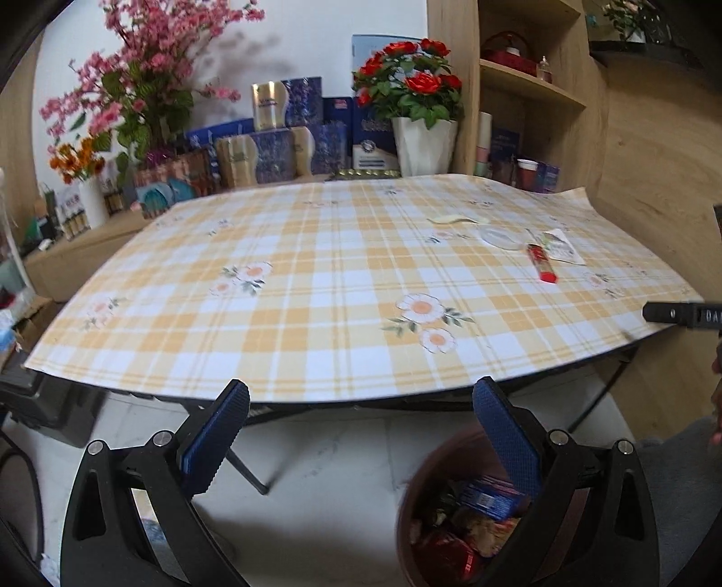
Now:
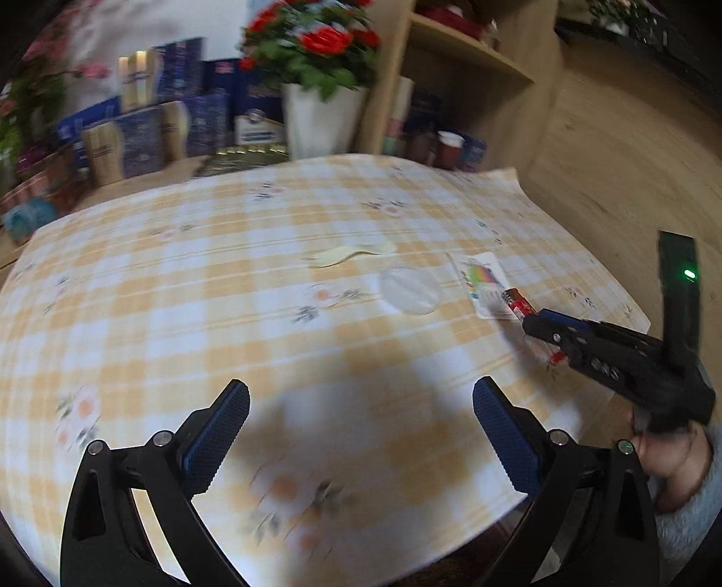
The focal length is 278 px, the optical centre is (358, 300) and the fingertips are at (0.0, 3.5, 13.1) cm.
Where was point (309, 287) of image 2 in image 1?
[432, 230]
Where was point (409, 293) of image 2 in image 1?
[500, 238]
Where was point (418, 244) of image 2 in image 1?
[504, 222]
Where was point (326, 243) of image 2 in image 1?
[441, 214]
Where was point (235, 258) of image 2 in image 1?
[378, 216]
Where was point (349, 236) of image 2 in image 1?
[455, 213]
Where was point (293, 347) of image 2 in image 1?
[426, 251]
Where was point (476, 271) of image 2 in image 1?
[548, 236]
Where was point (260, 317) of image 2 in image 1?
[403, 239]
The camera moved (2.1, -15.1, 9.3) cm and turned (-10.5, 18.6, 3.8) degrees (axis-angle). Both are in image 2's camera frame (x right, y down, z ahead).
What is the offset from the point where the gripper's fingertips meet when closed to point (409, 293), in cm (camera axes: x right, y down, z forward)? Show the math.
In image 1: (500, 238)
Lens distortion: too large to triangulate
Depth ≈ 27.2 cm
Right of the camera = (x - centre x) × depth / focal length = (409 - 358) × 27.2 / 278 = 5.0 cm
Down from the camera = (y - centre y) × depth / focal length = (293 - 300) × 27.2 / 278 = -0.7 cm
From the fingertips = (right, down, depth) - fingertips = (5.0, -0.7, 27.2) - (0.0, 3.5, 13.1) = (5.0, -4.2, 14.1) cm
Between the fingers? no
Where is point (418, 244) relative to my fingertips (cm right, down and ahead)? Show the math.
In image 1: (504, 222)
Lens distortion: too large to triangulate
Depth ≈ 34.0 cm
Right of the camera ≈ 7.5 cm
Down from the camera ≈ -7.0 cm
From the fingertips = (right, down, depth) - fingertips = (7.5, -7.0, 34.0) - (0.0, 3.5, 13.1) = (7.5, -10.5, 20.9) cm
Between the fingers? no
